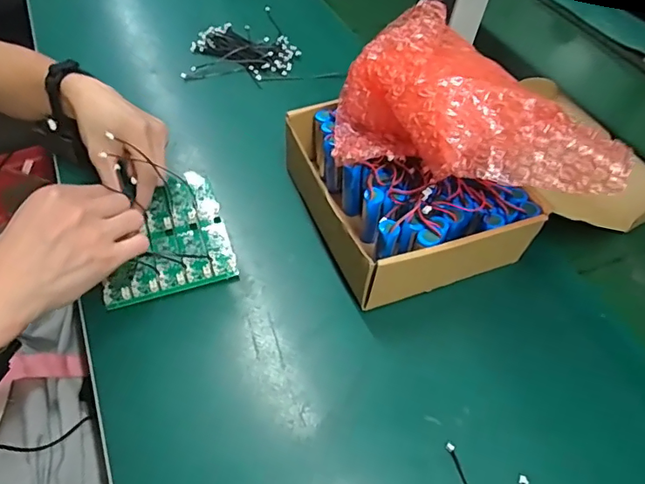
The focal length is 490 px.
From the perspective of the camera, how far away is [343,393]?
1.409 feet

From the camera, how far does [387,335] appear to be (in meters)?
0.44

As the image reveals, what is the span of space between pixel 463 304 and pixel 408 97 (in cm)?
19.6

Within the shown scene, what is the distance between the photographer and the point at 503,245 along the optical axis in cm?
45.1

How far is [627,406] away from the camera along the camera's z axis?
0.40m

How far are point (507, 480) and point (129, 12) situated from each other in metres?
0.88

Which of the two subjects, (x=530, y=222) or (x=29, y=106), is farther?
(x=29, y=106)

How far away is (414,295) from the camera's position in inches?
18.19

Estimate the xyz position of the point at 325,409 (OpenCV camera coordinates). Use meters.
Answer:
(0.003, 0.145, 0.430)

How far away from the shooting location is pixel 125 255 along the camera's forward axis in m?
0.40

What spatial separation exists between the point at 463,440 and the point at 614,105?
0.70m

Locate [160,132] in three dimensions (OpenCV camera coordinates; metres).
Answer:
(-0.159, -0.107, 0.479)

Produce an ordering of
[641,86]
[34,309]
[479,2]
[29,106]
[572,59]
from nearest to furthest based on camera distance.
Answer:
[34,309] → [479,2] → [29,106] → [641,86] → [572,59]

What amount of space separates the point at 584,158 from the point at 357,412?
10.44 inches

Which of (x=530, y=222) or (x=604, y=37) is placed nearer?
(x=530, y=222)

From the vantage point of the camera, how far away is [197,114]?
679 mm

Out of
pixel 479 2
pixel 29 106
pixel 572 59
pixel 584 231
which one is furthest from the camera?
pixel 572 59

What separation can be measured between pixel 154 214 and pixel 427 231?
27.0cm

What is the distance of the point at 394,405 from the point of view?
0.42 m

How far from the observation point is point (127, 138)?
45.6cm

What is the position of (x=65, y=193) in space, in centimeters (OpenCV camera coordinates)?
(-19.7, -3.7, 37.2)
